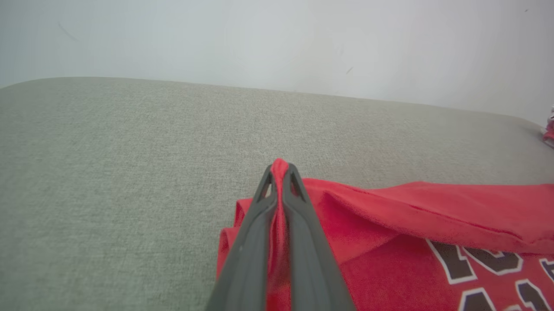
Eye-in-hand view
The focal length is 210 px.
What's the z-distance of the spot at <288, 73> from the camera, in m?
The spot at <288, 73> sits about 0.483 m away.
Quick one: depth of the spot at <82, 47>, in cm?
I'd estimate 40.1 cm.
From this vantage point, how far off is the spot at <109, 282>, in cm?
Roughly 11.3 cm.
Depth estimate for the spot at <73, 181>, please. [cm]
About 15.4 cm from the camera.
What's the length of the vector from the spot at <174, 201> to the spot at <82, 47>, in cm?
About 48.1 cm apart.
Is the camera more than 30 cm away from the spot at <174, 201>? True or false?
False.
